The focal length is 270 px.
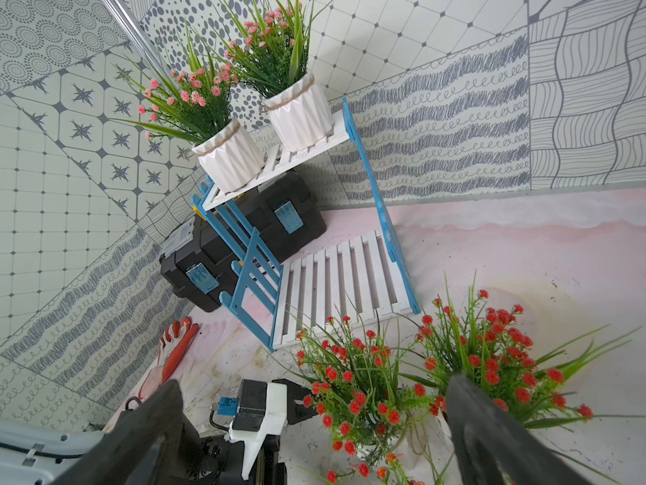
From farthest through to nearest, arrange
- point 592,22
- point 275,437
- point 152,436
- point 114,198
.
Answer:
point 114,198, point 592,22, point 275,437, point 152,436

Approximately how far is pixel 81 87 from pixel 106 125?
86 mm

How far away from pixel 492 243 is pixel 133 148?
86.1 centimetres

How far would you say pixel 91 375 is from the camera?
63.3 cm

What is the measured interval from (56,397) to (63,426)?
6.7cm

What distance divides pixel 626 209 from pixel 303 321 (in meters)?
0.539

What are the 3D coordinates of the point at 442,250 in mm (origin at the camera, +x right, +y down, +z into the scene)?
(225, 14, 527)

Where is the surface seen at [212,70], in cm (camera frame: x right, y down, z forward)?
(-14.7, -21.3, 35.1)

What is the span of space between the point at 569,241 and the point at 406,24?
0.412m

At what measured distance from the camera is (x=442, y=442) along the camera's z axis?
337 mm

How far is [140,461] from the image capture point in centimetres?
7.0

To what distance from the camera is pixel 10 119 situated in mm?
520

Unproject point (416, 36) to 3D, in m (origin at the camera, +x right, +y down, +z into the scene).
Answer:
(0.156, -0.321, 0.455)

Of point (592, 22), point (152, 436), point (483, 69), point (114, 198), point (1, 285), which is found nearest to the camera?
point (152, 436)

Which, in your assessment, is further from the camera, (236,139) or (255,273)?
(255,273)

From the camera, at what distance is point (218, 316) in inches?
27.47

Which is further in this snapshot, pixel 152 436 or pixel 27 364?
pixel 27 364

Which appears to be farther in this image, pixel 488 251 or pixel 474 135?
pixel 474 135

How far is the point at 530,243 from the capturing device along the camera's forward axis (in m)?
0.459

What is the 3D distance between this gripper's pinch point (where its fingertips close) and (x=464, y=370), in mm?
205

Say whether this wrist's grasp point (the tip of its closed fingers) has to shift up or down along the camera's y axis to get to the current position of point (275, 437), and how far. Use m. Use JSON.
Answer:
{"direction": "down", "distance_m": 0.141}

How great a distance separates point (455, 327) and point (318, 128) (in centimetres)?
29.7

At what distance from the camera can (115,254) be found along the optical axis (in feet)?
2.190

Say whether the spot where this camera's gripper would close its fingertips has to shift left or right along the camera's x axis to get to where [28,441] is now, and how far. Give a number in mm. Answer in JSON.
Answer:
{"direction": "left", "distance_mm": 271}

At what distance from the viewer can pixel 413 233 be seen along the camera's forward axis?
58.9 centimetres

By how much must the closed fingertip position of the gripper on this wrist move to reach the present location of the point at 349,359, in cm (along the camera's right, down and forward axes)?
(3.2, 6.7, 19.9)

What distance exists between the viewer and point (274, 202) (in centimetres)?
62.9
